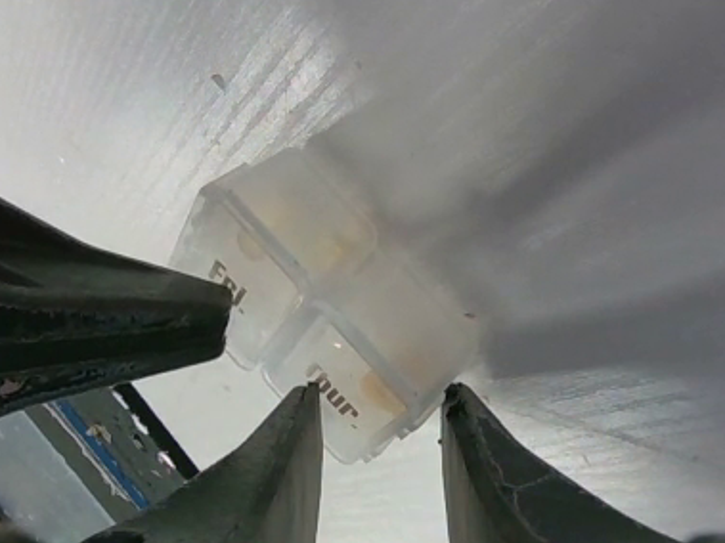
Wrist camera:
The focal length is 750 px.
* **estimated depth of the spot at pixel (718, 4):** 88mm
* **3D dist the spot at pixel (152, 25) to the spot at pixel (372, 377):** 87mm
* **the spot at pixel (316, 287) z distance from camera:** 133mm
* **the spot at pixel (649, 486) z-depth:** 133mm
